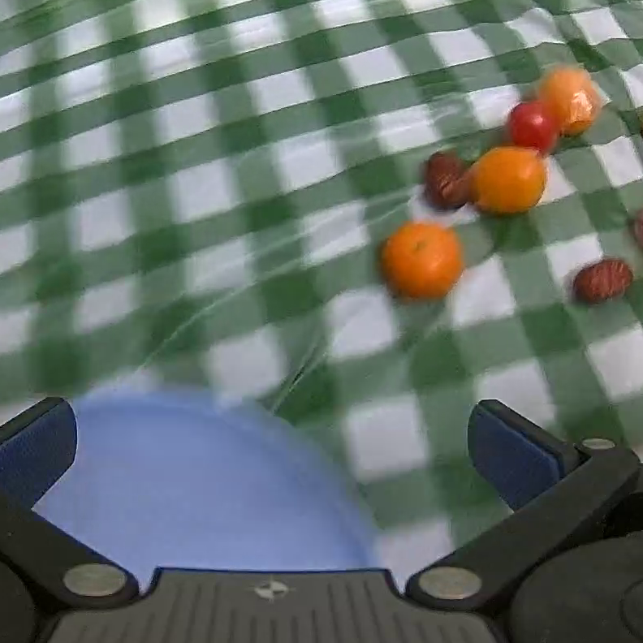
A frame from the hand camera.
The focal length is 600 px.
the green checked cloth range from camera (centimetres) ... 41.2
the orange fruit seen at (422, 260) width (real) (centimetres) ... 3.9
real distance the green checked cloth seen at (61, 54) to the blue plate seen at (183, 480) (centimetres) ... 32.1
